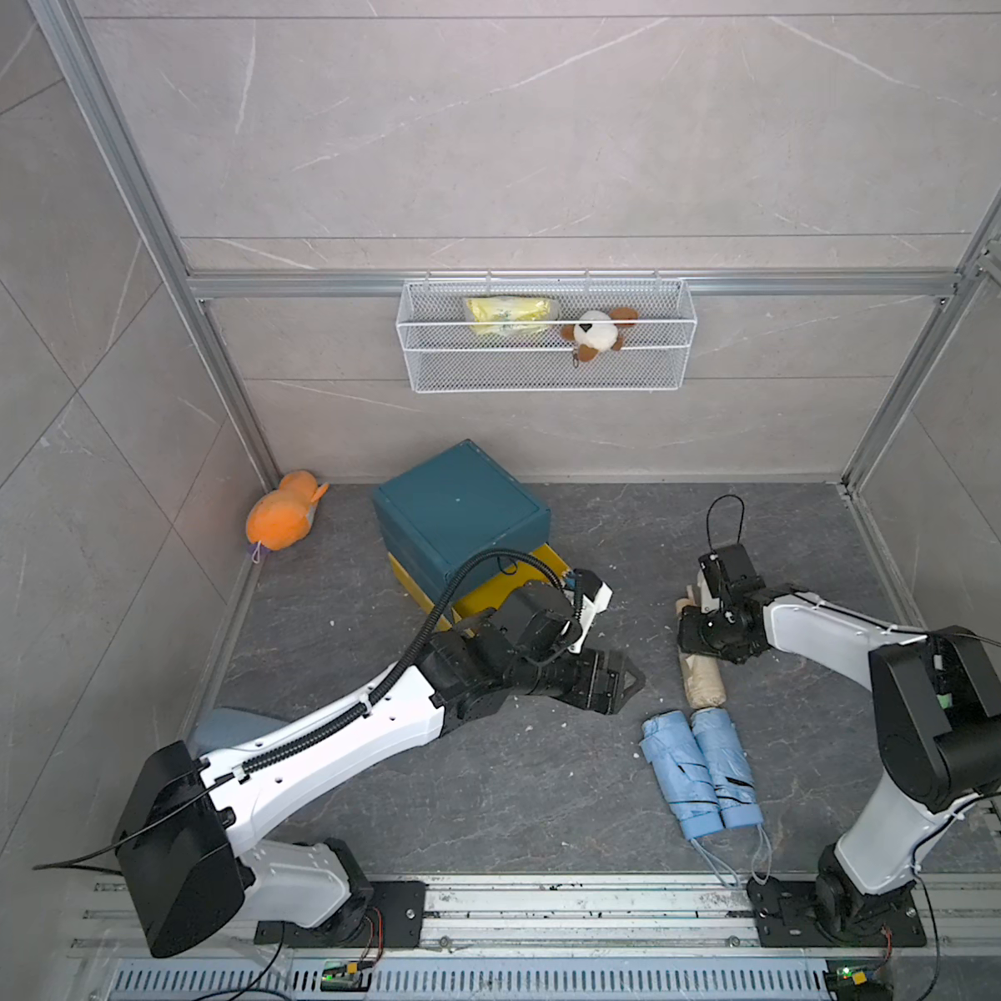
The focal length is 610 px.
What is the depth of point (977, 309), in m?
0.946
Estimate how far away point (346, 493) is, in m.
1.214
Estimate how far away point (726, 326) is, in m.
1.013
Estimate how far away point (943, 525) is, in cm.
102.9
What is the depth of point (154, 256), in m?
0.885
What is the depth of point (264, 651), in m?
0.994
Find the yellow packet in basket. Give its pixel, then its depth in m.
(506, 318), 0.853 m
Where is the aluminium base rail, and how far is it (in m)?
(672, 938), 0.746 m
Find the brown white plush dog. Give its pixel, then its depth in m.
(592, 333), 0.870 m
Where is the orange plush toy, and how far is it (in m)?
(279, 520), 1.076 m
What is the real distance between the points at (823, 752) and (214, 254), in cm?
116.7
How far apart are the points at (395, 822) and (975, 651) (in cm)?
70.5
